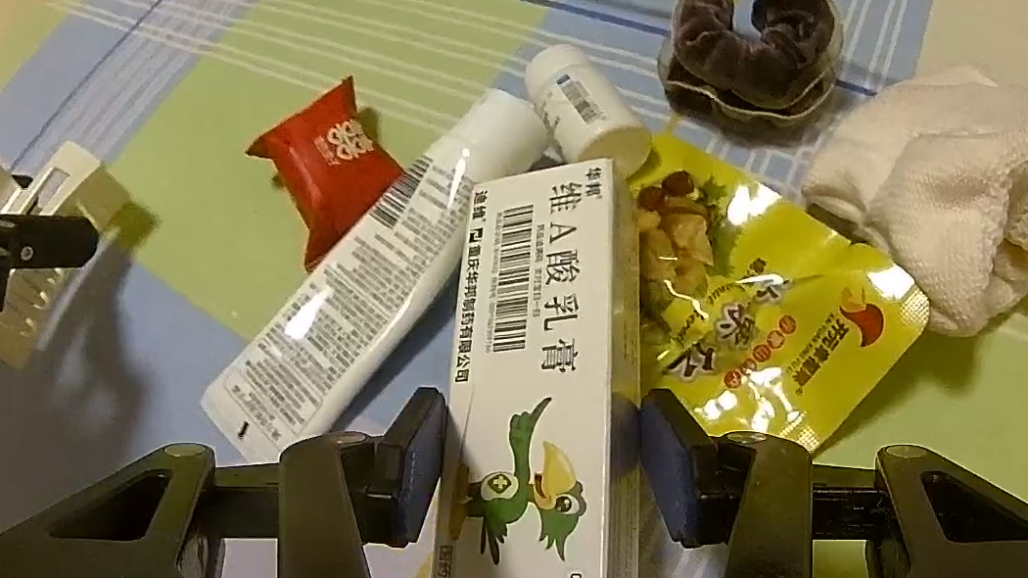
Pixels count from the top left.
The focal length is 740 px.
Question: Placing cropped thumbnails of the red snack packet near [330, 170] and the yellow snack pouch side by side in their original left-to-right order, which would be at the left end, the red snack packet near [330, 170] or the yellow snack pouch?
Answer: the red snack packet

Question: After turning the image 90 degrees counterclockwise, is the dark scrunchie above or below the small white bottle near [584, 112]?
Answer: above

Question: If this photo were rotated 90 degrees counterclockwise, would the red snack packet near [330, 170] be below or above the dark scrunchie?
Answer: below

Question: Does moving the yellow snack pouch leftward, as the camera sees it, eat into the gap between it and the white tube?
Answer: yes

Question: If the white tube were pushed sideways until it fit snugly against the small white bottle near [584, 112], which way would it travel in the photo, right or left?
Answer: right

